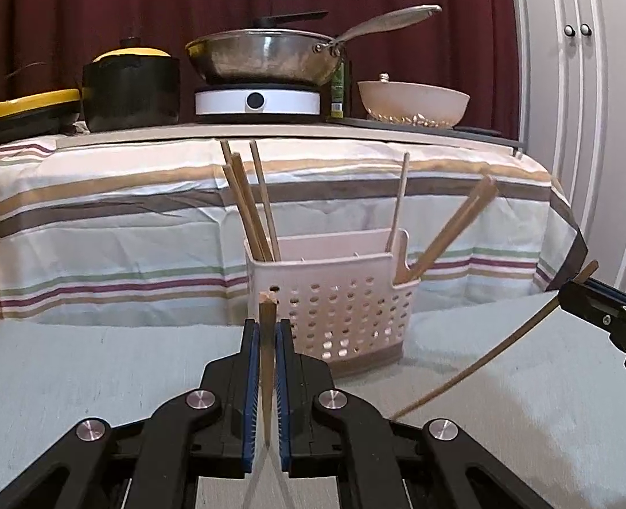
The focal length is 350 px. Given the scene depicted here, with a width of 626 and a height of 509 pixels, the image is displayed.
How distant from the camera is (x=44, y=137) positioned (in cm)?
50.9

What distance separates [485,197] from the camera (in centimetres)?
33.5

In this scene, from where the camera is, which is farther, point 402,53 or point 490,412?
point 402,53

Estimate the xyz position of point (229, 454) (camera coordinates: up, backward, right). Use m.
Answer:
(-0.041, -0.062, -0.016)

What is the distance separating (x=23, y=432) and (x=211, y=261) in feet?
1.190

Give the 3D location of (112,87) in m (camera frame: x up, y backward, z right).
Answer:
(0.319, -0.536, -0.372)

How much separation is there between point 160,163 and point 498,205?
1.879 ft

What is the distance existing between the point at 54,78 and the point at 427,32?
3.863 feet

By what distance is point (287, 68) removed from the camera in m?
0.558

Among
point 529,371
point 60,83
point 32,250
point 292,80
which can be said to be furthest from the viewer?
point 60,83

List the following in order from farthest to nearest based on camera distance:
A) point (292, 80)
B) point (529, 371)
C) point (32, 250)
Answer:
point (292, 80), point (32, 250), point (529, 371)

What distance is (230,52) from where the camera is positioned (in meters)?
0.531

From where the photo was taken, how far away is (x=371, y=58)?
3.136 ft

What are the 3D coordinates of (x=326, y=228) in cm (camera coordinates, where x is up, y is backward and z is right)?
(3.9, -53.8, 2.1)

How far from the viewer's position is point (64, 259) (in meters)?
0.474

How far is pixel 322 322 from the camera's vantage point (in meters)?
0.349

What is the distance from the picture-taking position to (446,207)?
0.563 metres

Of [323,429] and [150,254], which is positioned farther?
[150,254]

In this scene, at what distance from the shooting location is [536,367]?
384mm

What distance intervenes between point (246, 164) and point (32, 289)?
1.381ft

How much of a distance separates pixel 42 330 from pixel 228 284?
29.8 centimetres

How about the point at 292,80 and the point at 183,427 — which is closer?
the point at 183,427

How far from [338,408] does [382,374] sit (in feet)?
1.103
